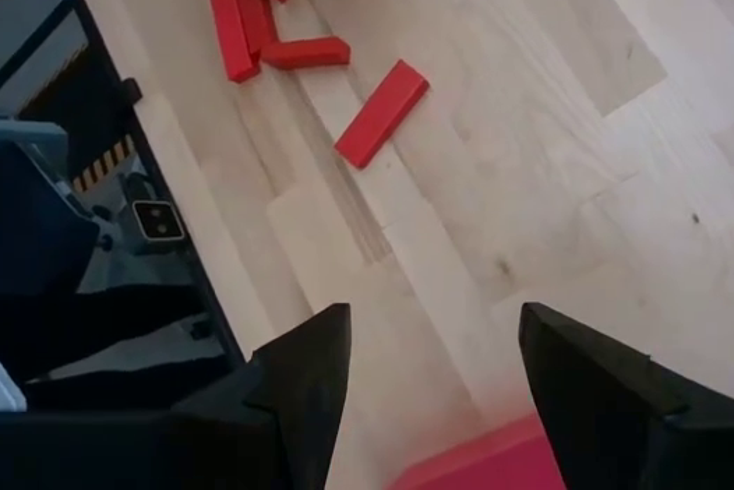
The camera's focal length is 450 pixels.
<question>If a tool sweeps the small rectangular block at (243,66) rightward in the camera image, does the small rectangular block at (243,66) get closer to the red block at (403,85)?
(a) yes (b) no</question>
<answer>a</answer>
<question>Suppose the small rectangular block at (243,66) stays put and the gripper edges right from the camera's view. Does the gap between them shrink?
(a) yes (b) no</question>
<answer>b</answer>
